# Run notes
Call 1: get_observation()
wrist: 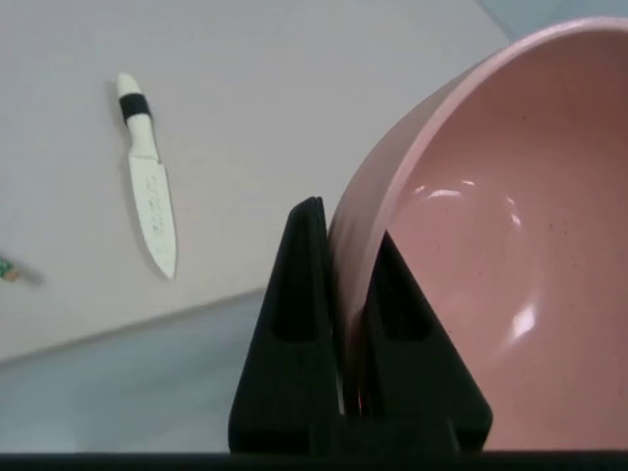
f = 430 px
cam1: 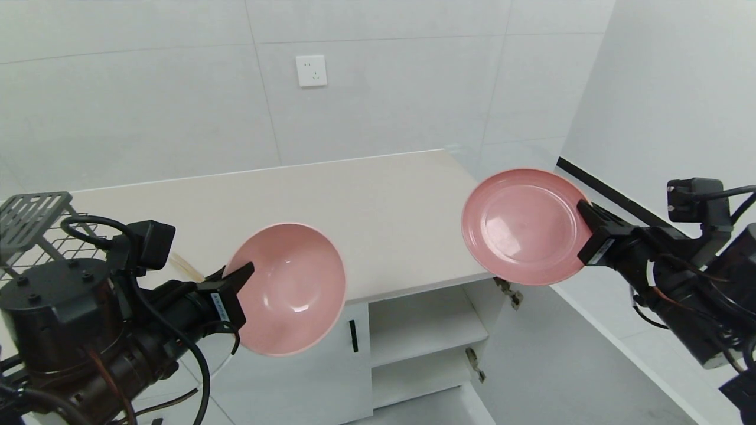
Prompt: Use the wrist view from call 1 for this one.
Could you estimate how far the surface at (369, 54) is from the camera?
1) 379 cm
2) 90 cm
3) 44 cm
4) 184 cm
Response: 3) 44 cm

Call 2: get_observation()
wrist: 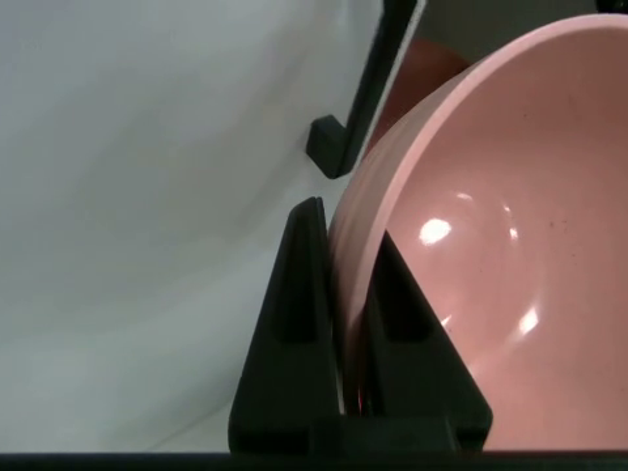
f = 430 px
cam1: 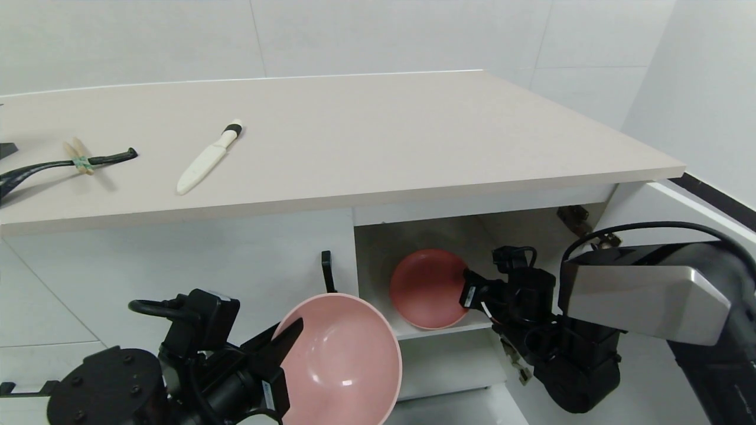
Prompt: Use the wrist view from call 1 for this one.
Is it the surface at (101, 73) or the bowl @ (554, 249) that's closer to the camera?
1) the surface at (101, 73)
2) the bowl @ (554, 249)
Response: 2) the bowl @ (554, 249)

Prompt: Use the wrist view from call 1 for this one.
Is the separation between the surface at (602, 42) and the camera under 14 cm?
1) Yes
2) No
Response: 1) Yes

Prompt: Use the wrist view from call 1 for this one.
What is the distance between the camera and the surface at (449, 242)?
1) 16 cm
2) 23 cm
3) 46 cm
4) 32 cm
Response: 1) 16 cm

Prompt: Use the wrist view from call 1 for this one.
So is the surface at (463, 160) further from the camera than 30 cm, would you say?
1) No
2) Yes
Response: 1) No

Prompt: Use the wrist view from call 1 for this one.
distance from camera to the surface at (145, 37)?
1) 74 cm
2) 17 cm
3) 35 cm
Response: 3) 35 cm

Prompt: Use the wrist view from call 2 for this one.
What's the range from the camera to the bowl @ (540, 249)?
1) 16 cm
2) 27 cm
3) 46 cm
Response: 1) 16 cm

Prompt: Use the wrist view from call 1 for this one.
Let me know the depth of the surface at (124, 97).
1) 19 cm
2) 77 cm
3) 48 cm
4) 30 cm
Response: 4) 30 cm

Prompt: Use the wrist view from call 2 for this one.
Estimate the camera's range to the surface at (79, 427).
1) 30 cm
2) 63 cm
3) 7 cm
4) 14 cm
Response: 1) 30 cm

